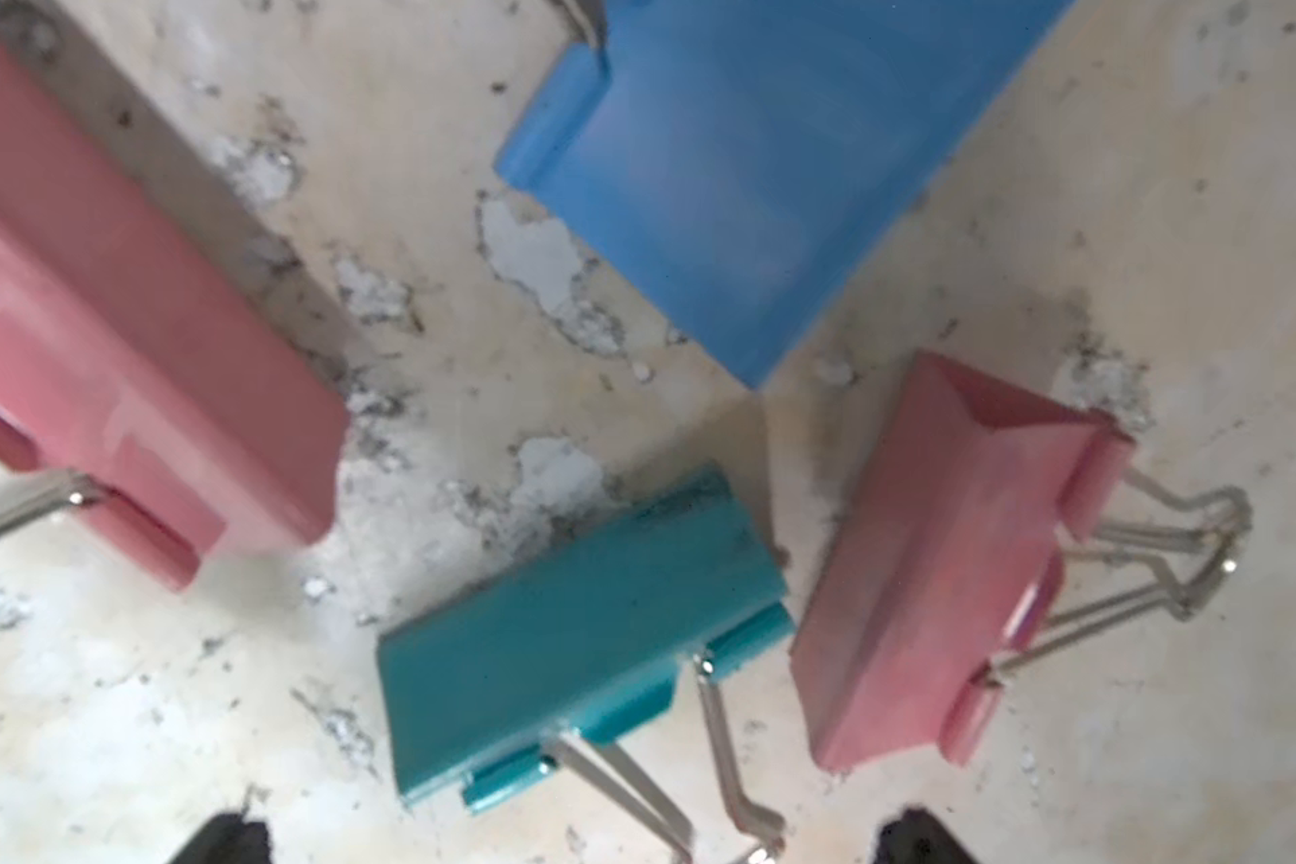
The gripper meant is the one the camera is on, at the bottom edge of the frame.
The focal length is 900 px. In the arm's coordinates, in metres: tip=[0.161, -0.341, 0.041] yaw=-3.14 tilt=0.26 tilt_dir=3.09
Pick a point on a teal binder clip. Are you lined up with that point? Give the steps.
Teal binder clip: pixel (543, 666)
Going straight down, the gripper lands at: (559, 742)
Gap right in the picture ≈ -0.001 m
Gap up in the picture ≈ 0.008 m
Picture right, in the arm's axes = (cos(yaw), sin(yaw)) = (cos(-3.14), sin(-3.14)) = (-1.000, -0.002)
Picture up, in the arm's axes = (-sin(yaw), cos(yaw)) = (0.002, -1.000)
Move = gap right × picture right + gap up × picture up = -0.001 × (-1.000, -0.002) + 0.008 × (0.002, -1.000) = (0.001, -0.008) m
Target = tip + move = (0.161, -0.341) + (0.001, -0.008) = (0.162, -0.349) m
Length of the move = √(0.001² + (-0.008)²) = 0.008 m
Lined up (within 0.02 m)? 0.008 < 0.02, so yes
